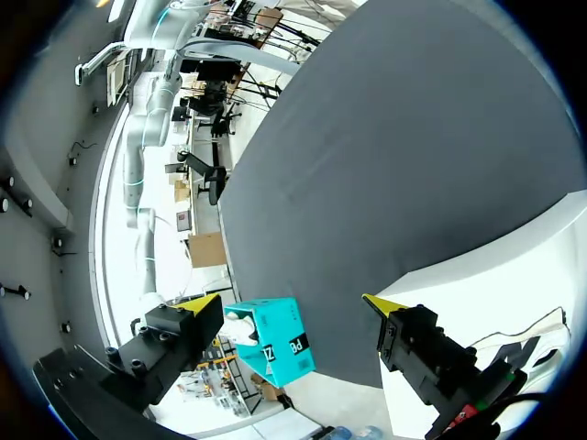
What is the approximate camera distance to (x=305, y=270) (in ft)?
1.812

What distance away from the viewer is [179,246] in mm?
2922

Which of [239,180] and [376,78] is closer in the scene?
[376,78]

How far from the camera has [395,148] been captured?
1.013ft

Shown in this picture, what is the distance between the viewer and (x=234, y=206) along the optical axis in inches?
39.84

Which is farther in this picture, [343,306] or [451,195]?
[343,306]

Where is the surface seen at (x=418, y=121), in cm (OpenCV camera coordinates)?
(23.0, -18.7, 25.9)

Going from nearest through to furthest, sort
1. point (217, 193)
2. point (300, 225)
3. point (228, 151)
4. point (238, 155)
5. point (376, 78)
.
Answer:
point (376, 78) → point (300, 225) → point (217, 193) → point (238, 155) → point (228, 151)

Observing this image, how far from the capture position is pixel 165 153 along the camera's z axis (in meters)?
3.286

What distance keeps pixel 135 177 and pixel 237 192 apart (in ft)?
1.718

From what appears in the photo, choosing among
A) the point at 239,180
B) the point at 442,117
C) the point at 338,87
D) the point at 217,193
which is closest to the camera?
the point at 442,117

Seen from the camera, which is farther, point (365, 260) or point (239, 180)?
point (239, 180)

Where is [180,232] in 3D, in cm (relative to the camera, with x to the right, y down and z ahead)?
(-191.0, 13.2, 292.4)

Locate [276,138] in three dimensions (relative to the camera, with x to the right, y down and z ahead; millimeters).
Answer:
(-54, -303, 636)

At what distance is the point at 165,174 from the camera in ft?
10.396

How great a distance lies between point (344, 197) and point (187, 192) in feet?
10.638

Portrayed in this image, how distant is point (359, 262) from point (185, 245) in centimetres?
310.1

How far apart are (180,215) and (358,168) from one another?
3.293 meters

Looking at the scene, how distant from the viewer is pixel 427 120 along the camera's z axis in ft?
0.799

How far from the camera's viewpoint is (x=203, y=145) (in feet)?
12.508

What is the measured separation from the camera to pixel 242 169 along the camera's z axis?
2.915 feet

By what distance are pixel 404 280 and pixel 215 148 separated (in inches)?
176.71

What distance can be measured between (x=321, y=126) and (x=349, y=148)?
0.389 ft
